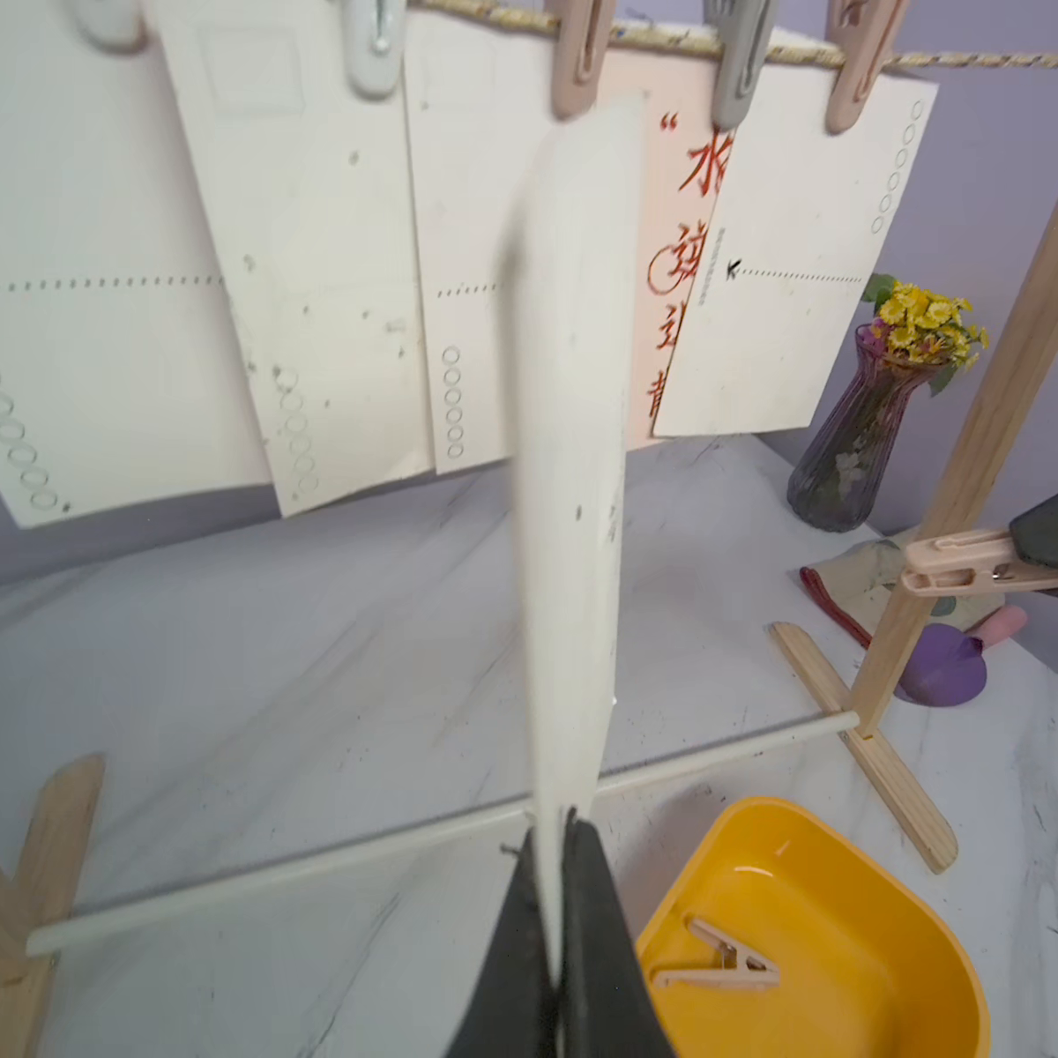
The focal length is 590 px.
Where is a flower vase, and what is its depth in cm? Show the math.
Position in the image: (838, 475)
Edges: (813, 524), (895, 357)
Span in the image = √((895 - 813)² + (524 - 357)²) = 186 px
Real span ≈ 20.4 cm
Distance = focal length · real span / span in the image = 590 · 20.4 / 186 = 64.7 cm
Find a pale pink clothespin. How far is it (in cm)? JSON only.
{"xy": [966, 563], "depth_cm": 21.6}
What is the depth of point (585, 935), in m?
0.07
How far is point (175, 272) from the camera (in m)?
0.16
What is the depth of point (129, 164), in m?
0.14
